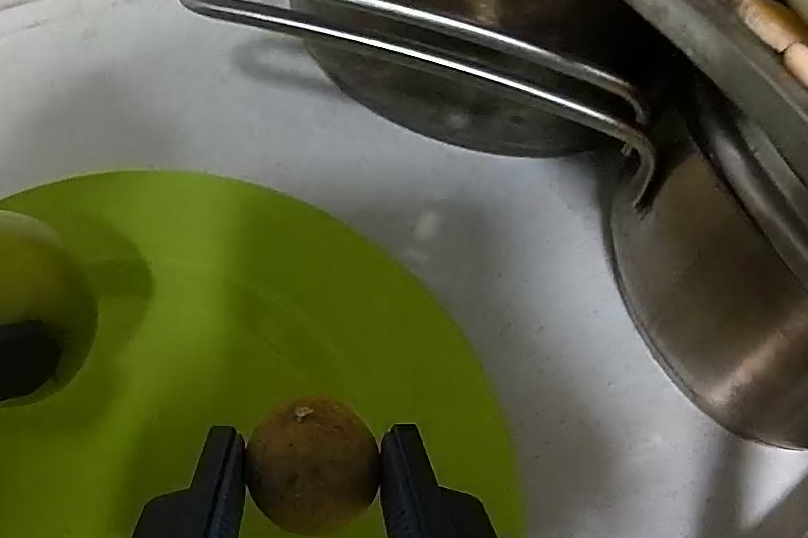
**Question:** Find the distance between the green apple at [0, 268] and the camera.
[a] 128 millimetres
[b] 180 millimetres
**Answer:** [a]

**Question:** Find the distance between the small brown fruit at [311, 453] and the camera.
[a] 412 millimetres
[b] 111 millimetres
[c] 58 millimetres
[d] 214 millimetres
**Answer:** [b]

**Question:** Find the distance between the lime green plate at [239, 299] and the camera.
[a] 192 millimetres
[b] 111 millimetres
**Answer:** [a]

**Question:** For a two-finger grasp, how wide is the small brown fruit at [311, 453]?
**Answer:** 26 millimetres

